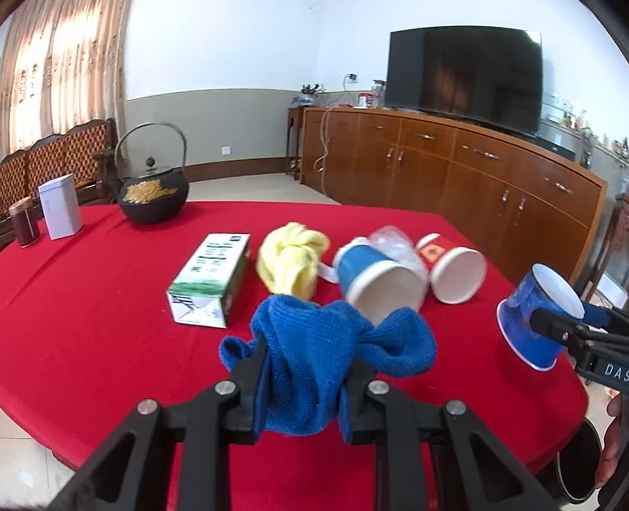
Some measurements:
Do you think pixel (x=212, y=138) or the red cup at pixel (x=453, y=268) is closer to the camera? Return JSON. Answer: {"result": "red cup at pixel (x=453, y=268)"}
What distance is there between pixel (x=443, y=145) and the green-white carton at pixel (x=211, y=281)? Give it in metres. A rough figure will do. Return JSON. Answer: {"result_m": 1.32}
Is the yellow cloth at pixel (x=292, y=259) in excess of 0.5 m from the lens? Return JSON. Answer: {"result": false}
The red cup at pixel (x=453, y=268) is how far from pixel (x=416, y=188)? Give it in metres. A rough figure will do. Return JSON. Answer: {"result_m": 1.23}
